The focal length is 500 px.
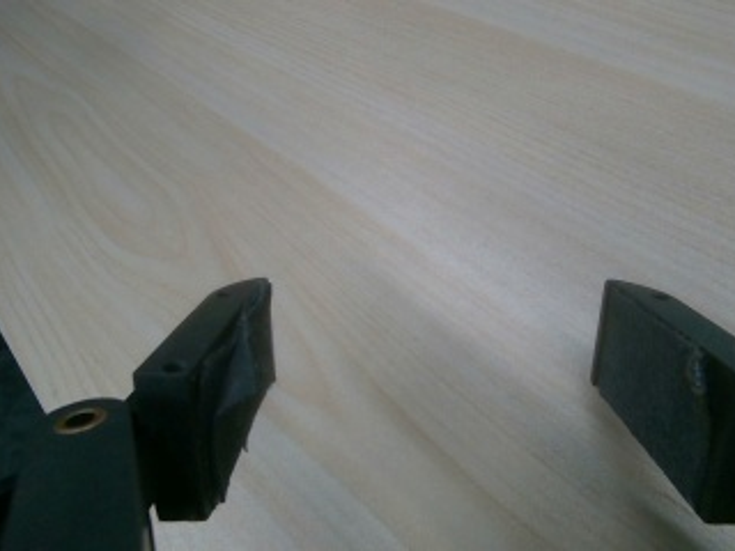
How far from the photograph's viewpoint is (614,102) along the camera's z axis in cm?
14.3

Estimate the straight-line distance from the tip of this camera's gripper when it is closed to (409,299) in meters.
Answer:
0.027

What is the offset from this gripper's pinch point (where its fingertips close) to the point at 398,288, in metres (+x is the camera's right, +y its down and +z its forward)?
(-0.004, -0.003, 0.029)

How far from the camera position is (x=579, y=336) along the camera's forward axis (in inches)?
4.72

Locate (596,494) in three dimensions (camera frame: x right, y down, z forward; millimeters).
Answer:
(49, 47, 105)

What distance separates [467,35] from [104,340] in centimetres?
16.2

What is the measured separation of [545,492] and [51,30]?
0.322 m

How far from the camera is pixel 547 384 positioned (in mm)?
118

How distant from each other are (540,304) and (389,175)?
0.063 m

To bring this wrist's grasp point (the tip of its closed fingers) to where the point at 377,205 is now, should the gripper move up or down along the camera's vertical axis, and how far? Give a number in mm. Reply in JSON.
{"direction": "up", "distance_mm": 28}

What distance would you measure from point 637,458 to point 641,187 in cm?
6.9

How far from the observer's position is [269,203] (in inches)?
6.70

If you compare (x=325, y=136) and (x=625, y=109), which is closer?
(x=625, y=109)

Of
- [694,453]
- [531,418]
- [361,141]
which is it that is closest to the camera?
[694,453]

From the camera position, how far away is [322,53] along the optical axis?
0.636 feet

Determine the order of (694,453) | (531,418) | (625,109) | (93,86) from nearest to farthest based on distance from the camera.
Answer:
(694,453)
(531,418)
(625,109)
(93,86)

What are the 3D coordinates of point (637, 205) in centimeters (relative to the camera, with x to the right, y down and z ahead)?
(7.1, -1.9, 12.8)

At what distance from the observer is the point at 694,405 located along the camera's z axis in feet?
0.224

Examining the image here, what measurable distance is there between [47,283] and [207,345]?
0.494ft

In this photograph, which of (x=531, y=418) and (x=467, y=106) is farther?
(x=467, y=106)

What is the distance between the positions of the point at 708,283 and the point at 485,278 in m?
0.053

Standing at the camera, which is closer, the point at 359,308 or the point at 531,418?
the point at 531,418

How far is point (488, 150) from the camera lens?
0.151m

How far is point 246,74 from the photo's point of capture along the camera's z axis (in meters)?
0.203

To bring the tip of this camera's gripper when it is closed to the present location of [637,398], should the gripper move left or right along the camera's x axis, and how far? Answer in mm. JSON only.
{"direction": "right", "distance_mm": 32}

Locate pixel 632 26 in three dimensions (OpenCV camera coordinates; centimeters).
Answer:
(8.3, -7.8, 15.2)

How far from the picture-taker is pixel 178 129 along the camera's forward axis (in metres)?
0.202
